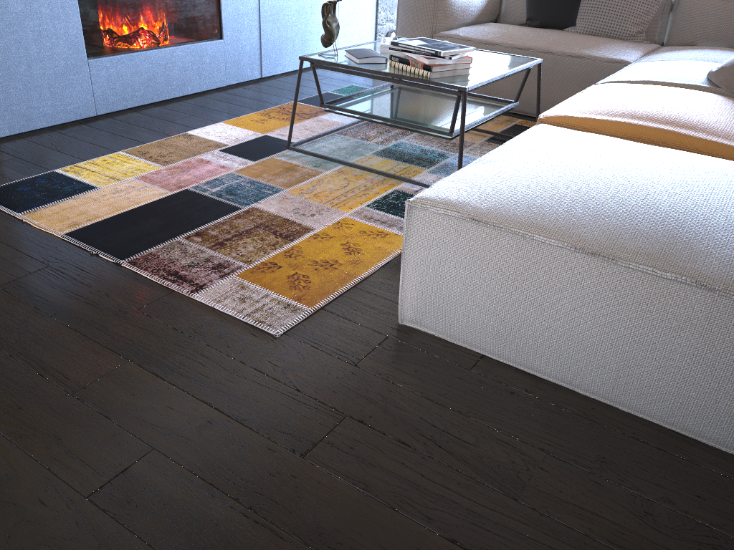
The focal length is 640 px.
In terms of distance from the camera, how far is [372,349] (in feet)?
5.08

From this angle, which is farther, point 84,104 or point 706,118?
point 84,104

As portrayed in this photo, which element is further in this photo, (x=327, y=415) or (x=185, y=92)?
(x=185, y=92)

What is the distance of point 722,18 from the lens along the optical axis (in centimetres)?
341

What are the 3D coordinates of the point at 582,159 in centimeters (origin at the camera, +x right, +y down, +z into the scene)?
(56, -31, 165)

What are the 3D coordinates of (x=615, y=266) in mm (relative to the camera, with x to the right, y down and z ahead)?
(500, -26, 1279)

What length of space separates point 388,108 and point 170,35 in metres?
1.36

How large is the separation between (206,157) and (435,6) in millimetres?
1732

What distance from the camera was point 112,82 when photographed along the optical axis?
311 centimetres

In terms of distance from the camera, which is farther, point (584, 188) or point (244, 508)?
point (584, 188)

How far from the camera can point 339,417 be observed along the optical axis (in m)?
1.33

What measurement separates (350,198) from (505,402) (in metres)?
1.16

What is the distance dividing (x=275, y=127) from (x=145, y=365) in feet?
6.18

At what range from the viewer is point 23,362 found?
4.73 feet

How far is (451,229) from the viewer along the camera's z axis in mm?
1455

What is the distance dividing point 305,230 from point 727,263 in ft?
4.12

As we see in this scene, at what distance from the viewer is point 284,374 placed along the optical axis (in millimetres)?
1451

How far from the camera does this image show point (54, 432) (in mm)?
1258

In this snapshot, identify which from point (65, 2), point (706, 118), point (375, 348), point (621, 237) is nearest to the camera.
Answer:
point (621, 237)

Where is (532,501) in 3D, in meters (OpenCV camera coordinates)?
(0.30, 0.41, 1.16)

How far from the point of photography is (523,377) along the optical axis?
4.86ft

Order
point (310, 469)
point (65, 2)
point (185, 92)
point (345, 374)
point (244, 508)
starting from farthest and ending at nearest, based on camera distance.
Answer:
point (185, 92), point (65, 2), point (345, 374), point (310, 469), point (244, 508)

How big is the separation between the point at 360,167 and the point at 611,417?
1.53 meters
